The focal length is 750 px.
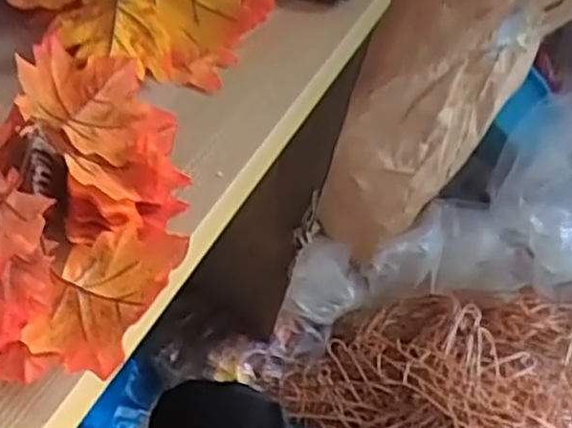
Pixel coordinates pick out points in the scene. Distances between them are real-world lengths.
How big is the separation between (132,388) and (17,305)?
82.9 cm

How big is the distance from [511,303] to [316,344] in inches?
12.62

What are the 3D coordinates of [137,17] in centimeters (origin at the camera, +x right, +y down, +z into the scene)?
(-10.7, -14.1, 53.3)

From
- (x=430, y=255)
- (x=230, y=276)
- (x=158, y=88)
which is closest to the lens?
(x=158, y=88)

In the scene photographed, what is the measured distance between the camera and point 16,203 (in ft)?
1.176

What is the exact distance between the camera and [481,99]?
109.3 centimetres

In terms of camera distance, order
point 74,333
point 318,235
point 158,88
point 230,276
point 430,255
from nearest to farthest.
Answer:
point 74,333, point 158,88, point 230,276, point 430,255, point 318,235

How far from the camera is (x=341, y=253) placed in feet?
4.203

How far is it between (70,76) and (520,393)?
885mm

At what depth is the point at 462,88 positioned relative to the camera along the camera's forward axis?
40.56 inches

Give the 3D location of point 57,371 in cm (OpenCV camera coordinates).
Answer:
(-10.9, 7.5, 34.9)

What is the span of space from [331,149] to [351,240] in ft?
1.408

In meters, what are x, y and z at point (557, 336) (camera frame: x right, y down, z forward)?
(0.421, 0.192, 1.196)

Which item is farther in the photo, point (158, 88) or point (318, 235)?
point (318, 235)

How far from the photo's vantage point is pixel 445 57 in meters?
0.926

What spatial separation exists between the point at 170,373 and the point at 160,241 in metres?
0.785

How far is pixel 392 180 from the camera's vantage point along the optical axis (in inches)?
44.41

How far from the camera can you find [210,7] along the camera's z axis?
0.553 m

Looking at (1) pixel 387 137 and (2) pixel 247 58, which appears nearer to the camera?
(2) pixel 247 58

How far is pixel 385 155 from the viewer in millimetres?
1084

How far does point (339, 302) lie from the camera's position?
1211 mm

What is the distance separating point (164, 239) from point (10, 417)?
0.116 metres
